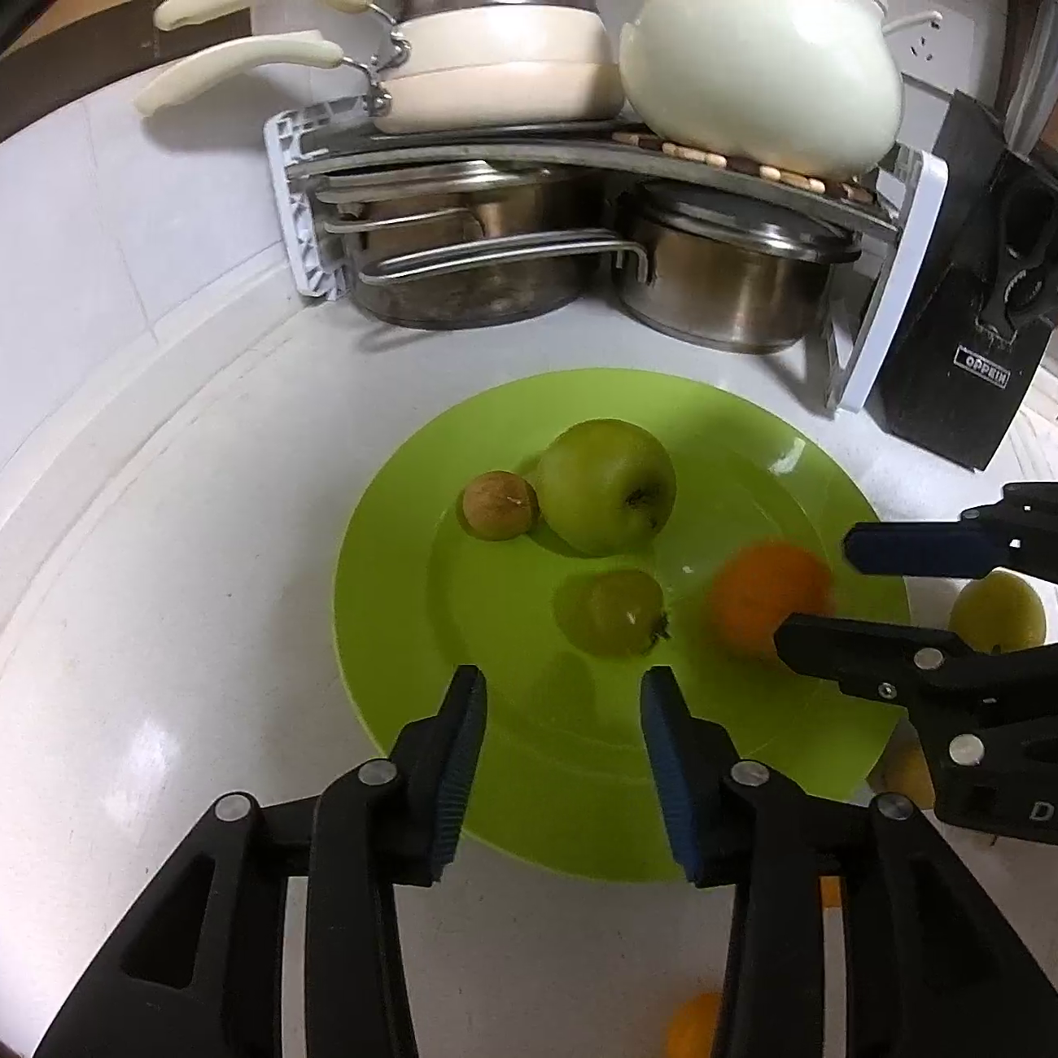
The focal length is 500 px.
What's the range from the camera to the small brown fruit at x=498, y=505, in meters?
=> Around 0.178 m
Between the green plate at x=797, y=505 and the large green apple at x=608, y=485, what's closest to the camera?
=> The large green apple
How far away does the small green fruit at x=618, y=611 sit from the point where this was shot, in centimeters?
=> Around 15.8 cm
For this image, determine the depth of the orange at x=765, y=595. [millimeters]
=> Around 150 mm
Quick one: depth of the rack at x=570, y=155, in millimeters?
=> Around 191 mm
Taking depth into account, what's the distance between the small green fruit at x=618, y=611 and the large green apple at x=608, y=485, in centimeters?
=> Around 4.1 cm
